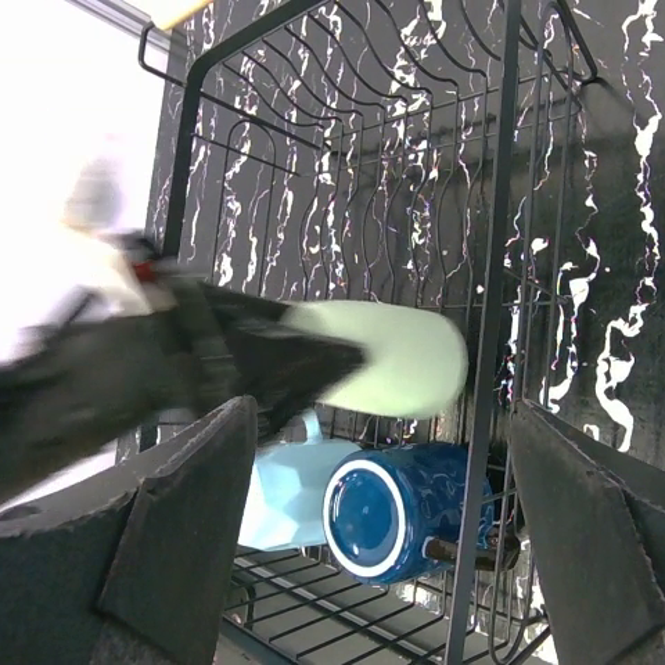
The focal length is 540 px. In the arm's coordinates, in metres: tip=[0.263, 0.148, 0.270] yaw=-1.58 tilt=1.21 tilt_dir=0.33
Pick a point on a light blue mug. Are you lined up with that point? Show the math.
Light blue mug: pixel (291, 474)
Where the gripper would land if lowered vertically: (650, 432)
Error right in the image ≈ -0.213 m
Error up in the image ≈ -0.026 m
Image right, in the arm's axes = (cos(yaw), sin(yaw)) = (cos(-1.58), sin(-1.58)) = (-0.009, -1.000)
Image up, in the arm's axes = (-sin(yaw), cos(yaw)) = (1.000, -0.009)
Move = error right × image right + error up × image up = -0.213 × (-0.009, -1.000) + (-0.026) × (1.000, -0.009) = (-0.024, 0.213) m
New position = tip + move = (0.263, 0.148) + (-0.024, 0.213) = (0.239, 0.361) m
Distance to move = √((-0.024)² + 0.213²) = 0.214 m
Lined up (within 0.02 m)? 0.214 ≥ 0.02, so no
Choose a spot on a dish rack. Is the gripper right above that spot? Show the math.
Dish rack: pixel (384, 146)
Where the gripper would land if lowered vertically: (650, 432)
Error right in the image ≈ -0.206 m
Error up in the image ≈ 0.275 m
Image right, in the arm's axes = (cos(yaw), sin(yaw)) = (cos(-1.58), sin(-1.58)) = (-0.009, -1.000)
Image up, in the arm's axes = (-sin(yaw), cos(yaw)) = (1.000, -0.009)
Move = error right × image right + error up × image up = -0.206 × (-0.009, -1.000) + 0.275 × (1.000, -0.009) = (0.277, 0.204) m
New position = tip + move = (0.263, 0.148) + (0.277, 0.204) = (0.540, 0.352) m
Distance to move = √(0.277² + 0.204²) = 0.344 m
Lined up (within 0.02 m)? 0.344 ≥ 0.02, so no
